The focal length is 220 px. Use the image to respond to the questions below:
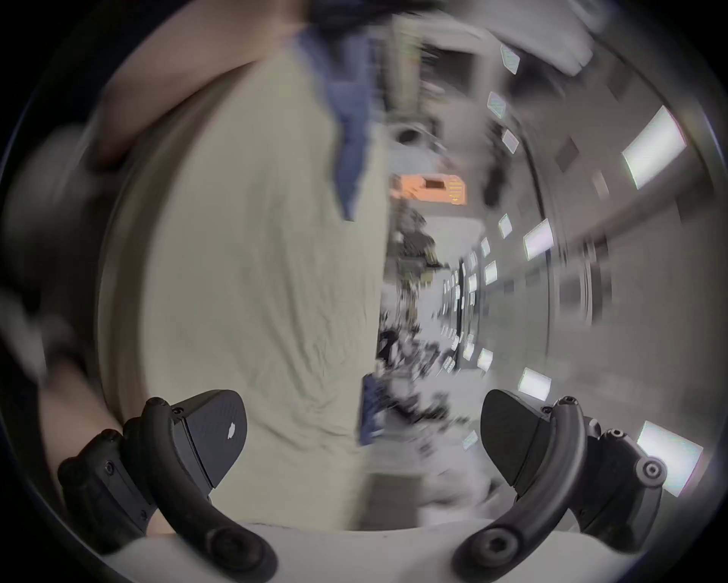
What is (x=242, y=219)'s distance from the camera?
7.08 inches

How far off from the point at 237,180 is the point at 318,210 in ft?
0.56

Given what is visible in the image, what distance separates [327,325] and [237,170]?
1.040 feet

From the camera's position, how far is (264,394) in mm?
226

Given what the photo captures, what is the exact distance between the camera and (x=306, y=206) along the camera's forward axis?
288 millimetres

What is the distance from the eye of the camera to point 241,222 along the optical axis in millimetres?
179

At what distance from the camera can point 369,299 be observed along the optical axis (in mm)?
752

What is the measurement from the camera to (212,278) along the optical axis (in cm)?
15.4

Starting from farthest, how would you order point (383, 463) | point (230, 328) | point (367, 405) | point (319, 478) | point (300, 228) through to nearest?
point (383, 463)
point (367, 405)
point (319, 478)
point (300, 228)
point (230, 328)

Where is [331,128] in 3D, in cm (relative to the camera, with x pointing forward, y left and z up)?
(31.1, 5.7, 29.1)

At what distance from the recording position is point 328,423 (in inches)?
16.91

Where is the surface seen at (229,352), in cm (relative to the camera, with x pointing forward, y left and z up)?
(17.7, 12.9, -5.8)

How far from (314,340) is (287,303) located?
11.3 cm

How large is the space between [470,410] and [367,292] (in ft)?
14.20

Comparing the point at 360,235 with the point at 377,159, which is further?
the point at 377,159

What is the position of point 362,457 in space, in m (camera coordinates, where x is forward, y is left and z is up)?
(0.801, 0.005, -0.753)

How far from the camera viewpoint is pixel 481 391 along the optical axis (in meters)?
5.55

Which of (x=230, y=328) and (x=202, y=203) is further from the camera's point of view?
(x=230, y=328)

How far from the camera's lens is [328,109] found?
287 mm

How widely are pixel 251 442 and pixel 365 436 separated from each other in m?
0.77

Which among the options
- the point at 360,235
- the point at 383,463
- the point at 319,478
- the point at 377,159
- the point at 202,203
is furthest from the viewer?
the point at 383,463

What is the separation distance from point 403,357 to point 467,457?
243.9 cm

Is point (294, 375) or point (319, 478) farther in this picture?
point (319, 478)
